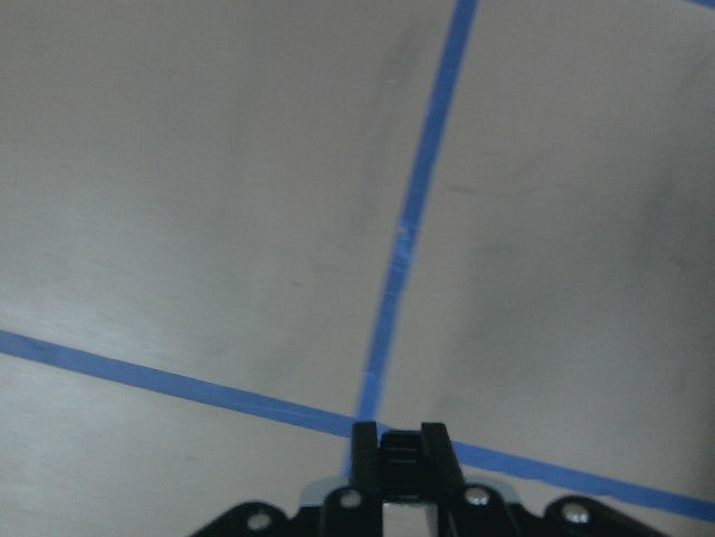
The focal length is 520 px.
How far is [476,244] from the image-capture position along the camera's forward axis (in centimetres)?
24.0

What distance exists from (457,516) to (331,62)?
0.192 meters

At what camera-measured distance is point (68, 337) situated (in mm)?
231

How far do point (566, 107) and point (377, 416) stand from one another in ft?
0.553

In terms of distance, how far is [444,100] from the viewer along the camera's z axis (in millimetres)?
235

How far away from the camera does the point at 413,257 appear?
23.9 centimetres

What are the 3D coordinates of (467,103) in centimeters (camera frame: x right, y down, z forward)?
(4.7, -7.4, 23.6)

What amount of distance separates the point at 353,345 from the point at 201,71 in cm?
14.0

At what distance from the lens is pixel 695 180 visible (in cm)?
24.4

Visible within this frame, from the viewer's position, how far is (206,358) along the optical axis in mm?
236

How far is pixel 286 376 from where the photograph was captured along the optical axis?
23.8cm

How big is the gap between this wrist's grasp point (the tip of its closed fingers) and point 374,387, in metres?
0.082

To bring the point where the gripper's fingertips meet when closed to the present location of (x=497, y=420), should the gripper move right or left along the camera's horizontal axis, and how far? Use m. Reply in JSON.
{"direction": "right", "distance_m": 0.053}

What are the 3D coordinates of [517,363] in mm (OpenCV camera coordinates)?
(73, 46, 244)

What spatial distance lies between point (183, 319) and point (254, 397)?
0.158 feet

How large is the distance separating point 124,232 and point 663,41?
10.33 inches

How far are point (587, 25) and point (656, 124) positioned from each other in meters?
0.057

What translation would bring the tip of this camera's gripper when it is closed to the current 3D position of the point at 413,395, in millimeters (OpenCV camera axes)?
(12, 1, 83)

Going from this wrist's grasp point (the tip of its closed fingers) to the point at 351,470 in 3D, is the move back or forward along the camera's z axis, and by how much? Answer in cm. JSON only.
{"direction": "back", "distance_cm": 3.0}

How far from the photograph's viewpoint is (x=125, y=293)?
0.760ft

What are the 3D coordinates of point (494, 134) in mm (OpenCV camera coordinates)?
(60, -60, 238)

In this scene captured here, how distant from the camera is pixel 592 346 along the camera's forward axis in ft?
0.807
